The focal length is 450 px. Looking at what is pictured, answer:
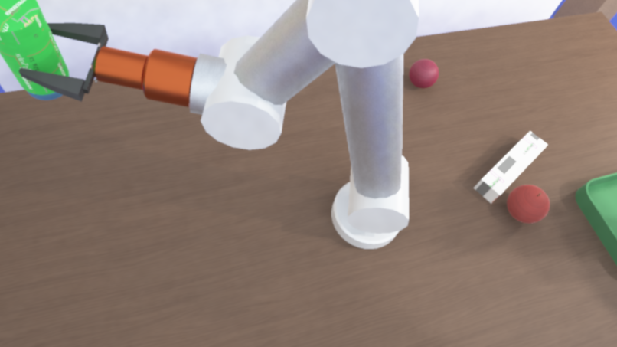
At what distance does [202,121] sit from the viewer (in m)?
0.58

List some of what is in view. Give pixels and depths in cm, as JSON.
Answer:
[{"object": "jar", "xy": [21, 36], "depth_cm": 50.8}, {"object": "ball", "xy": [423, 73], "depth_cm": 101.5}, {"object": "box", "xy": [510, 167], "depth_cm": 93.5}]

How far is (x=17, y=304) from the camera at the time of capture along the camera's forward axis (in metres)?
0.73

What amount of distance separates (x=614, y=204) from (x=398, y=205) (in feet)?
1.82

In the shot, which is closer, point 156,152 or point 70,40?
point 156,152

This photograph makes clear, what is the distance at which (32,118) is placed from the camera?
90.7cm

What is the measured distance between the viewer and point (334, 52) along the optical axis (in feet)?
1.47

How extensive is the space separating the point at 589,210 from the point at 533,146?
6.63 inches

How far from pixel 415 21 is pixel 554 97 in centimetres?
86.6

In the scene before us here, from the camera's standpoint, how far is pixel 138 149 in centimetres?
89.9

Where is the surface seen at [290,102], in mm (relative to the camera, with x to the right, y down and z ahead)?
(-40, -157, 1002)

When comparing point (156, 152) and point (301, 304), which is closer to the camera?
point (301, 304)

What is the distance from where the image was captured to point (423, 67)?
101.6 centimetres

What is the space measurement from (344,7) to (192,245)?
55.4cm

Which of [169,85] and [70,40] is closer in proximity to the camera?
[169,85]

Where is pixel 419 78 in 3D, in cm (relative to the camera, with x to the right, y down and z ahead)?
(25.0, -21.5, 102.3)

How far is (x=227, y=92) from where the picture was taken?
1.801 feet

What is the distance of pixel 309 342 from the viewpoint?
757 mm
